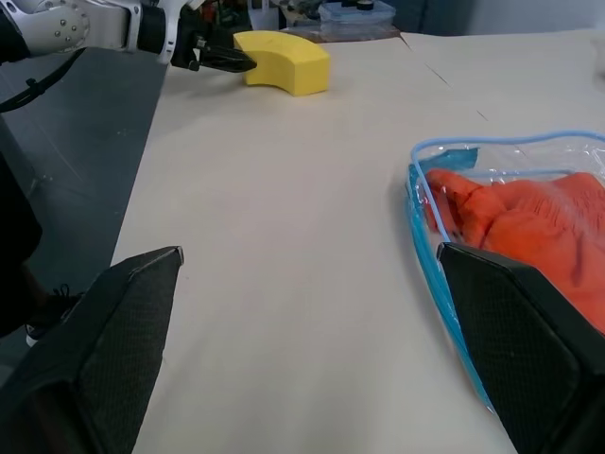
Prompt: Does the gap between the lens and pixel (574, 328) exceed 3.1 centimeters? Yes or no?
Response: yes

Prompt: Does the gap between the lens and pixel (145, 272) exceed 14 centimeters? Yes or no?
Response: no

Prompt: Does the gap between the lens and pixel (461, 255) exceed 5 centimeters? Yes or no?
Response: yes

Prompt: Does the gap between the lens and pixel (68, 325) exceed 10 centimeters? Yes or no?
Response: no

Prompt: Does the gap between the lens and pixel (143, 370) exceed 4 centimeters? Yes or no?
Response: yes

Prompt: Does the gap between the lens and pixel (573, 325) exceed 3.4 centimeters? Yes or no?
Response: yes

